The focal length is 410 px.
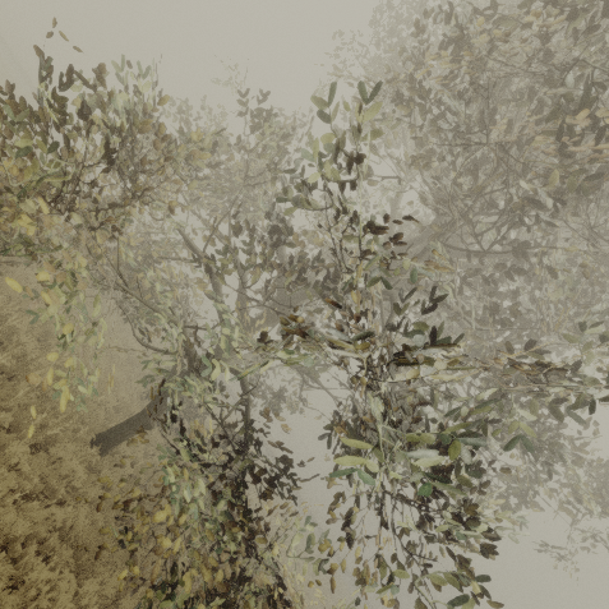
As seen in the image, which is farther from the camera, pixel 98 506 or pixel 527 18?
pixel 98 506

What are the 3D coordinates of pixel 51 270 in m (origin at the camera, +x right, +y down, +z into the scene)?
(-3.21, -0.44, 5.11)

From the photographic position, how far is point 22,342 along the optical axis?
8729mm

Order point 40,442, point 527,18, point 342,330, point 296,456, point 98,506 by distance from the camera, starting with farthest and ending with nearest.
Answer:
1. point 296,456
2. point 40,442
3. point 98,506
4. point 527,18
5. point 342,330

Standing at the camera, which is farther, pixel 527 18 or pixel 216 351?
pixel 216 351

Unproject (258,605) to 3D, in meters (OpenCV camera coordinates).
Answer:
(-0.69, 4.50, 6.13)

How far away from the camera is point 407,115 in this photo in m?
5.79

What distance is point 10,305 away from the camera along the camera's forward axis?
9424 millimetres

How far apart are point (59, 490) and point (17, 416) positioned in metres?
1.69

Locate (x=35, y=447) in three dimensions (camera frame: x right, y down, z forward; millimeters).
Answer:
(-5599, 2960, 8384)

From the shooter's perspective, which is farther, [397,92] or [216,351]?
[216,351]

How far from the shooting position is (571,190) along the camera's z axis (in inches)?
179

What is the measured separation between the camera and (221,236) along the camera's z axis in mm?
11047

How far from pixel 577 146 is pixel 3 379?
1053 cm

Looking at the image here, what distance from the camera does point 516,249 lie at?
609 cm

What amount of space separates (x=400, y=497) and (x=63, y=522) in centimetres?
652

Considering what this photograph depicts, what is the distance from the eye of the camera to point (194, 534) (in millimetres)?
5688

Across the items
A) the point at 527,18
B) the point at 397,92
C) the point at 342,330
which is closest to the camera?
the point at 342,330

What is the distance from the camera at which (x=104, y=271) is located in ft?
20.6

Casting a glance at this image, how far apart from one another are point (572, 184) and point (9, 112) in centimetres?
646

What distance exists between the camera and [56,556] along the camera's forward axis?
6792 millimetres

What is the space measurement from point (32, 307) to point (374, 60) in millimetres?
12667
